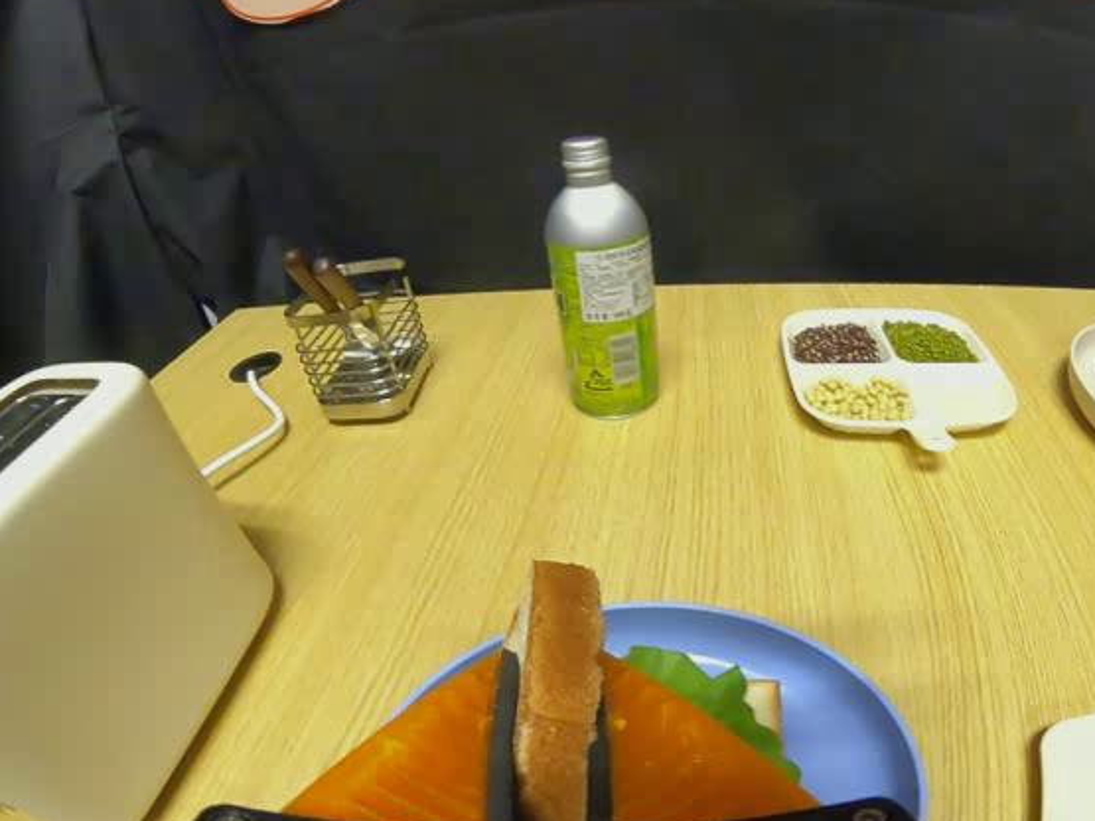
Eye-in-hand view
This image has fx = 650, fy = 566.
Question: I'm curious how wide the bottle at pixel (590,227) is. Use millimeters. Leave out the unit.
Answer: 60

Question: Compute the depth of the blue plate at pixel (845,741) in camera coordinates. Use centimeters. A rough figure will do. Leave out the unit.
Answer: 20

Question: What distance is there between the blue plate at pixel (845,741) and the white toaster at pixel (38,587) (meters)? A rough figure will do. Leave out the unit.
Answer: 0.30

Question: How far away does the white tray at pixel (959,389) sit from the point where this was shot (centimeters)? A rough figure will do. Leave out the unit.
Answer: 38

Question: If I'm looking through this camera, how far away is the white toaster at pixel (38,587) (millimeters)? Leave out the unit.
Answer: 158

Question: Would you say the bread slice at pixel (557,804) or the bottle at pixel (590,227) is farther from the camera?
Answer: bottle

